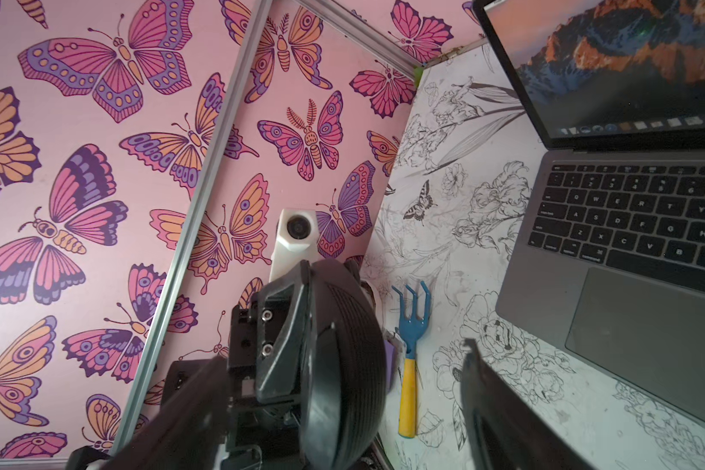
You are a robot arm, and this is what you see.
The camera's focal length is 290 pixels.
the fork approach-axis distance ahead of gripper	30.3 centimeters
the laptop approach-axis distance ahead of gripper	21.1 centimeters
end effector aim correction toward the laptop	23.3 centimeters to the right / 9.6 centimeters up
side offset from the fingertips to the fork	11.6 centimeters to the right
